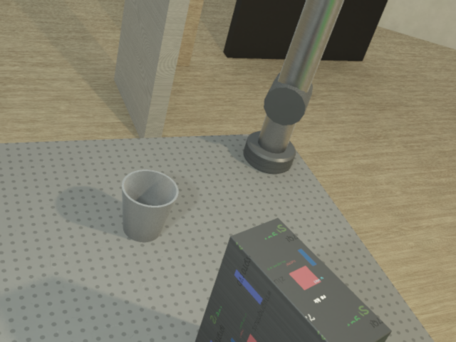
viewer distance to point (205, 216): 94 centimeters.
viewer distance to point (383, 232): 232 centimeters.
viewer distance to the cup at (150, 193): 89 centimeters.
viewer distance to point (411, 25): 403 centimeters.
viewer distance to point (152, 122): 233 centimeters.
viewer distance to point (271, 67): 320 centimeters.
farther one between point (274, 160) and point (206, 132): Point (206, 132).
